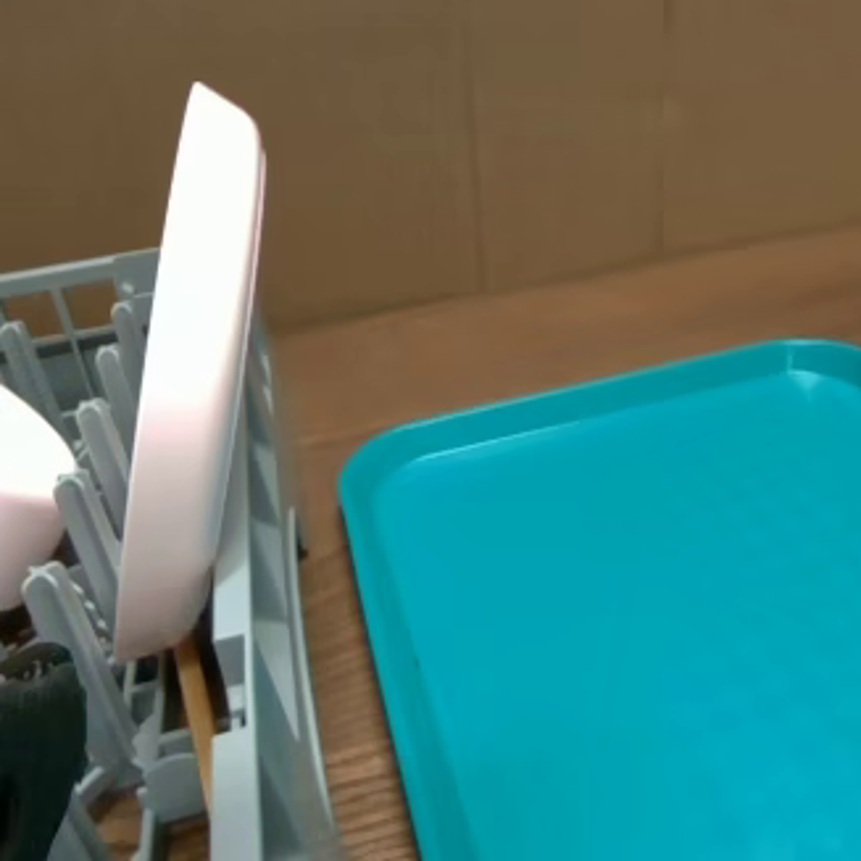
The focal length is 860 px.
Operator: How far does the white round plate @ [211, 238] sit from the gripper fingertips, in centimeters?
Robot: about 14.9cm
